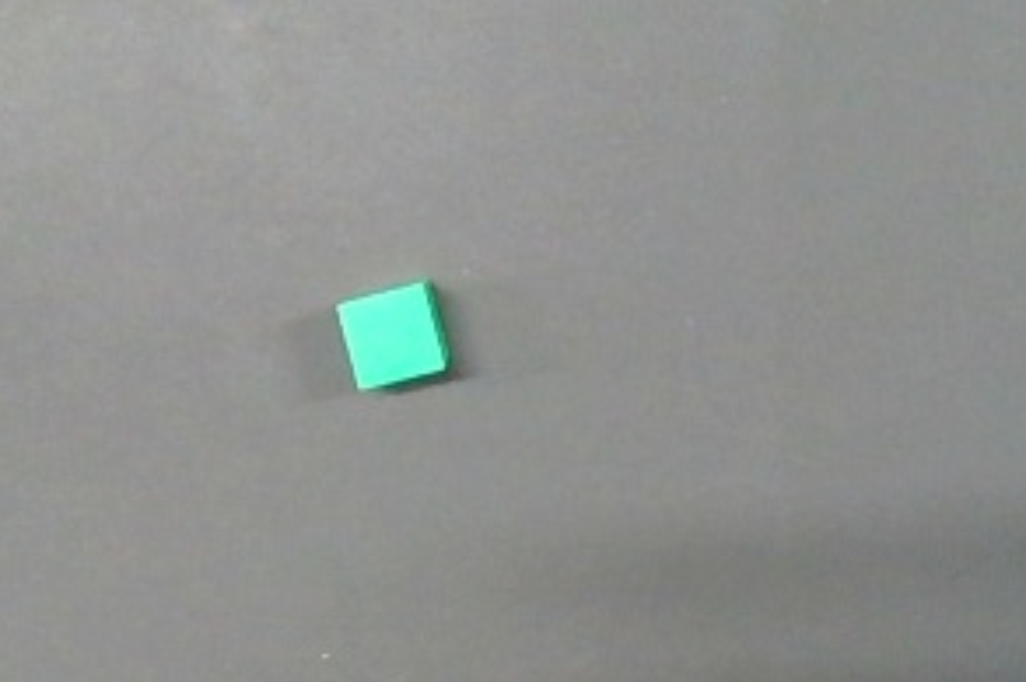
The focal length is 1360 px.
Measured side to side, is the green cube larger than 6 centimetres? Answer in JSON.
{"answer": false}

